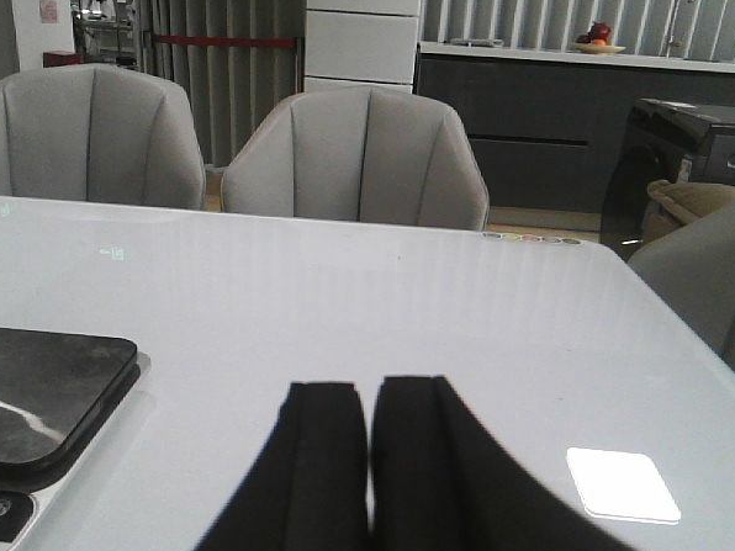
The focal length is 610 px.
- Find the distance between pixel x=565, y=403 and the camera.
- The depth is 19.4 inches.
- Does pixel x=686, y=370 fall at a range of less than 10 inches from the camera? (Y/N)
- N.
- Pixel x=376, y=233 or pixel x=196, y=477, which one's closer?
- It's pixel x=196, y=477.
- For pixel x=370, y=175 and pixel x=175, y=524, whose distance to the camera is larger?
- The more distant is pixel x=370, y=175.
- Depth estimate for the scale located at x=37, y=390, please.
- 15.4 inches, roughly.
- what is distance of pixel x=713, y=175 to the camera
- Depth: 65.0 inches.
